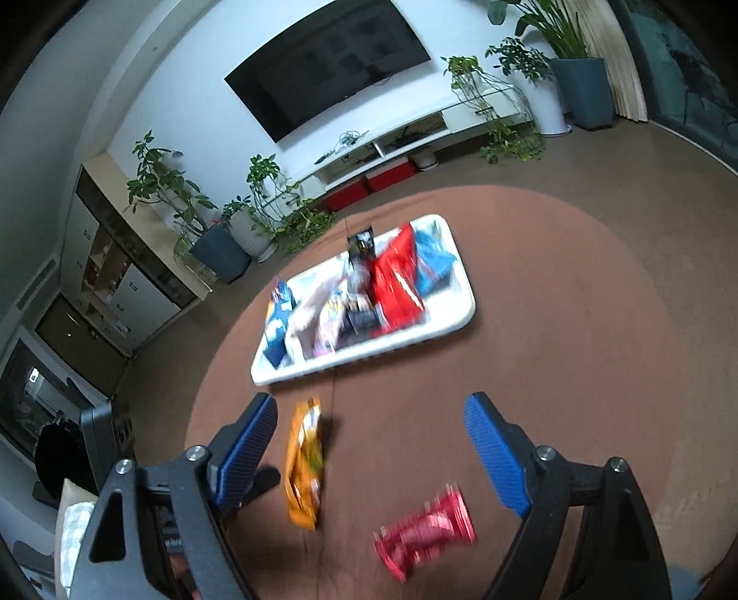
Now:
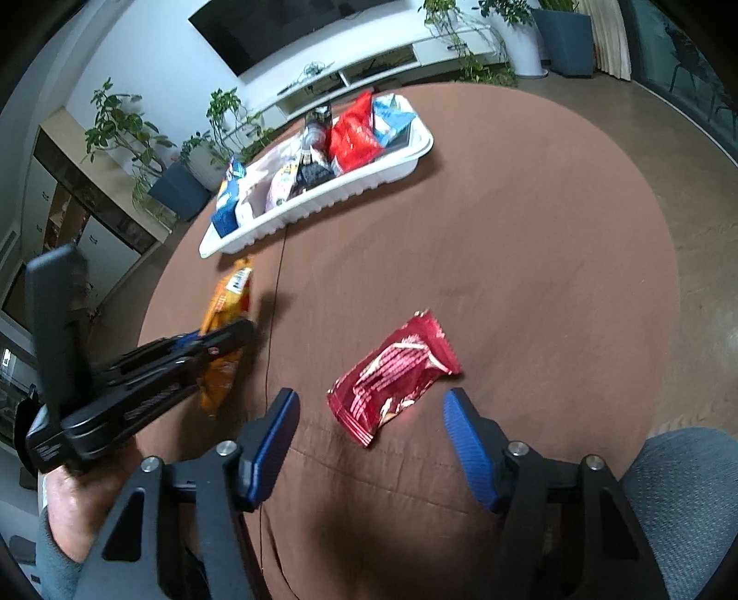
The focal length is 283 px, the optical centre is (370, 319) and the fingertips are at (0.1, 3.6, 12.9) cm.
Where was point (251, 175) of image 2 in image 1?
[300, 314]
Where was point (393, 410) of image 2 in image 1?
[423, 560]
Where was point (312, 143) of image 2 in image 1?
[357, 286]
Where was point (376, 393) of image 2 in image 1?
[412, 549]
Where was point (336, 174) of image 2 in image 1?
[382, 326]
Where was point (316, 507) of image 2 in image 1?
out of view
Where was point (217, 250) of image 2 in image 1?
[269, 380]
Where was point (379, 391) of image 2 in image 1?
[414, 548]
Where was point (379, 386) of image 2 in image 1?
[414, 546]
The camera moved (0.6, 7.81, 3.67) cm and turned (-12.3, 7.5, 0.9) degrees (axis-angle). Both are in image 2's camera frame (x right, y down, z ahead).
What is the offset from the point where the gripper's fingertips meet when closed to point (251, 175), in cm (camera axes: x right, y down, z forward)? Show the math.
Same point in image 1: (300, 314)
Lens distortion: too large to triangulate
Depth by eye ≈ 25.6 cm
Right of the camera ≈ -12.7 cm
Down from the camera ≈ -15.5 cm
Offset = (right, down, depth) − fingertips = (-12.7, -15.5, 25.6) − (0.1, 3.6, 12.9) = (-12.8, -19.1, 12.7) cm
Between the fingers? no
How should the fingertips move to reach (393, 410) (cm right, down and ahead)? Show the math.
Same point in image 1: (423, 560)
Lens distortion: too large to triangulate
Depth by eye ≈ 12.6 cm
Right of the camera ≈ 1.1 cm
Down from the camera ≈ 4.2 cm
Offset = (right, down, depth) − fingertips = (1.1, 4.2, 12.6) − (0.1, 3.6, 12.9) = (1.0, 0.6, -0.3) cm
Between the fingers? yes
